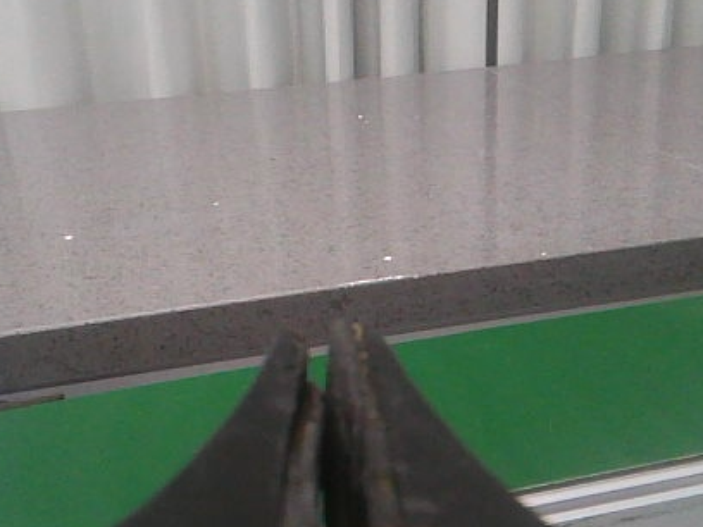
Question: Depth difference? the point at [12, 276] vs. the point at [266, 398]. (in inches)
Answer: approx. 20.2 inches

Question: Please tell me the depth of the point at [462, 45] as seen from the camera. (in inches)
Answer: approx. 47.5 inches

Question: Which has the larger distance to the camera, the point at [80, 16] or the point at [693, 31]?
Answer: the point at [693, 31]

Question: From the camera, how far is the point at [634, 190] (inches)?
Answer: approx. 28.0 inches

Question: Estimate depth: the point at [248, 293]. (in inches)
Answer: approx. 22.1 inches

